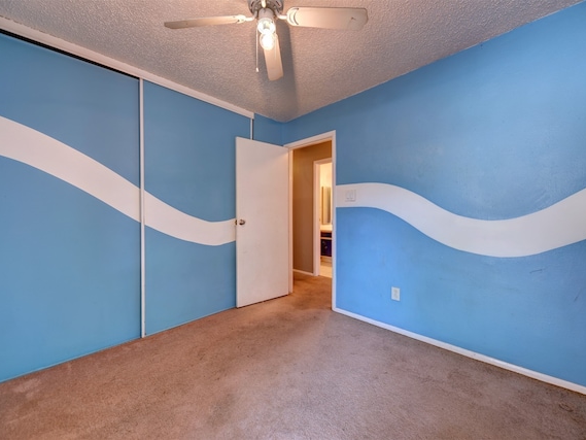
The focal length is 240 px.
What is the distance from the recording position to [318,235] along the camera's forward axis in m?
4.31

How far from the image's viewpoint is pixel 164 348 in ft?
6.50

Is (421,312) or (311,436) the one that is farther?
(421,312)

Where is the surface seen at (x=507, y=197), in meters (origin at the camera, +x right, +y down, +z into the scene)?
(1.55, -0.17, 1.79)

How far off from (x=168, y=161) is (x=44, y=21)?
3.80 ft

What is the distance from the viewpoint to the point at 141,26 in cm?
161

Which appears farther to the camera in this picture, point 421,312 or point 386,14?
point 421,312

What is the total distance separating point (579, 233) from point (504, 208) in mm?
387

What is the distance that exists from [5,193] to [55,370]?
1.28 m

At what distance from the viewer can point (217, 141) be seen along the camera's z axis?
2692 mm

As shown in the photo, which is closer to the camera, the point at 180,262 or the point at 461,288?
the point at 461,288

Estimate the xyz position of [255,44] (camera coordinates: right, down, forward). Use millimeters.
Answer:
(-281, -1315, 1797)

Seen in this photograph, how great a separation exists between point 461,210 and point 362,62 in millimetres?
1477

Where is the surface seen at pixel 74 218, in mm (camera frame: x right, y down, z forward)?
(-1680, -9, 1798)

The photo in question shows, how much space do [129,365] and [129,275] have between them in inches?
27.8

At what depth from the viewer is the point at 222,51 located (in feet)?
6.10

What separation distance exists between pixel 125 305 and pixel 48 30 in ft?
7.00

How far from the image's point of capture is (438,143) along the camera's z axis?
210cm

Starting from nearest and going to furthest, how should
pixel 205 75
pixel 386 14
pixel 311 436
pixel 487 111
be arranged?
1. pixel 311 436
2. pixel 386 14
3. pixel 487 111
4. pixel 205 75

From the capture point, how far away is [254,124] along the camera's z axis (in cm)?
306

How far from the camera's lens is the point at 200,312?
2.55 m

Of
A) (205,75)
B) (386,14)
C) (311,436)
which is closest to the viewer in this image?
(311,436)

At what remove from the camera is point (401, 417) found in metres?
1.34
